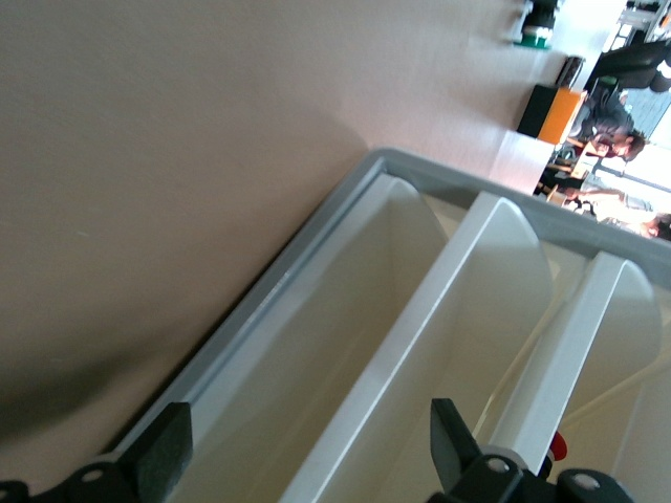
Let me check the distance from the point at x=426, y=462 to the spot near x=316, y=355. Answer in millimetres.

147 millimeters

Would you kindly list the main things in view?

Divided bin, black gripper fingers, tabletop, orange and black box, people

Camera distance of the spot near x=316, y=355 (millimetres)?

234 millimeters

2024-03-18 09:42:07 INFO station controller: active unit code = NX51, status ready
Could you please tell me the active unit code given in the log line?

NX51

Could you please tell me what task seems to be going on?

Reaching into a divided bin

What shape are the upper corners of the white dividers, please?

Rounded

